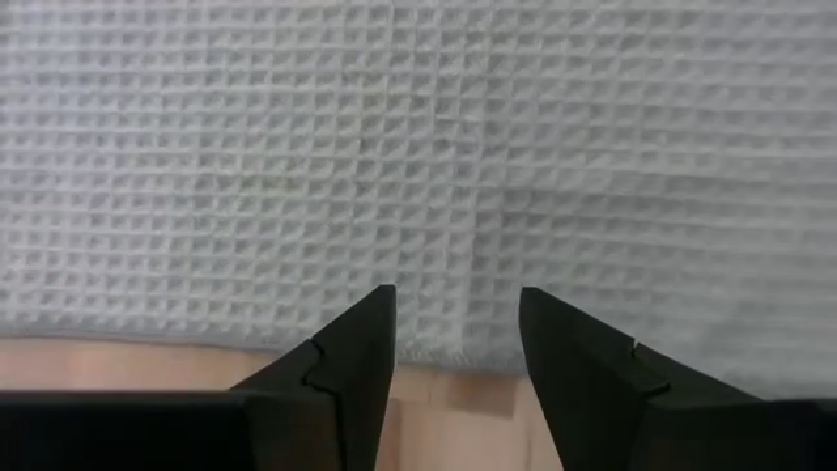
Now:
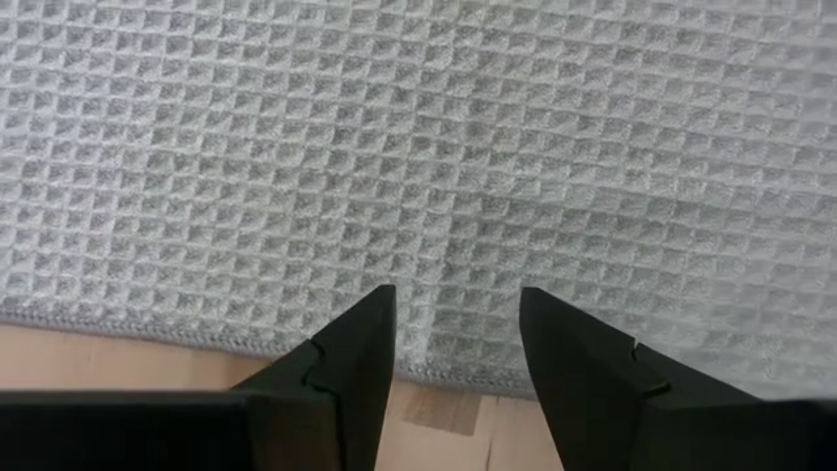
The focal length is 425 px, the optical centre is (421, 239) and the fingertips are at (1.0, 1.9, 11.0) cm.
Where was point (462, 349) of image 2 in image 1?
[496, 335]
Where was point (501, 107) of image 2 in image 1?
[514, 105]
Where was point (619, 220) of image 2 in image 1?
[637, 200]
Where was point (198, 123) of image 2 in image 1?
[237, 146]
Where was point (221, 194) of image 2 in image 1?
[262, 208]
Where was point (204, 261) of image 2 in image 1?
[251, 271]
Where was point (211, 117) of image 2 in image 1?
[248, 139]
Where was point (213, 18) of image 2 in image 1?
[244, 50]
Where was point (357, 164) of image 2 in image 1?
[384, 170]
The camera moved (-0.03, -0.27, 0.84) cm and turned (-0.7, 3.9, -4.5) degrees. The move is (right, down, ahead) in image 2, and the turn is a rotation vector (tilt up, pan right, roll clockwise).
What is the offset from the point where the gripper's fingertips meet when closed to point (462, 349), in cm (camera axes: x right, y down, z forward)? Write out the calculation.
Match in image 1: (496, 335)
Lens distortion: small
Corrected for the turn = (496, 335) rotated by (0.7, -3.9, 4.5) degrees = (459, 333)
Shift in y = 333 - 349 = -16 px
Pixels from centre = 333 - 239 = 94 px
Depth = (focal length * move down - pixels from centre * move ahead) / shift = (425 * (-0.27) - 94 * 0.84) / (-16) = (-114.75 - 78.96) / (-16) = -193.71 / (-16) = 12.1 cm
Right of the camera = (x - centre x) * depth / focal length = (462 - 421) * 12.1 / 425 = 1.2 cm
Down from the camera = (y - centre y) * depth / focal length = (349 - 239) * 12.1 / 425 = 3.1 cm
Offset = (right, down, depth) - fingertips = (1.2, 3.1, 12.1) - (1.0, 1.9, 11.0) = (0.2, 1.2, 1.1) cm
Is that point where the fingertips would close? maybe
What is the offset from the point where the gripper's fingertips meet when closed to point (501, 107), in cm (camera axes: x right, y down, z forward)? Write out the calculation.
Match in image 1: (514, 105)
Lens distortion: small
Corrected for the turn = (514, 105) rotated by (0.7, -3.9, 4.5) degrees = (495, 108)
Shift in x = 495 - 501 = -6 px, too small to triangulate
Depth by eye: about 12.9 cm
Right of the camera = (x - centre x) * depth / focal length = (501 - 421) * 12.9 / 425 = 2.4 cm
Down from the camera = (y - centre y) * depth / focal length = (107 - 239) * 12.9 / 425 = -4.0 cm
Offset = (right, down, depth) - fingertips = (2.4, -4.0, 12.9) - (1.0, 1.9, 11.0) = (1.4, -5.9, 1.9) cm
Is that point where the fingertips would close? no
